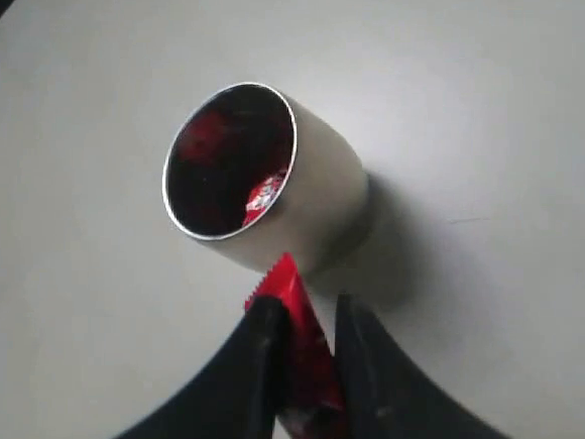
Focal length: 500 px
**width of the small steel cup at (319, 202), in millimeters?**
84

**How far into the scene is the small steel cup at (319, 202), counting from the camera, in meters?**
0.19

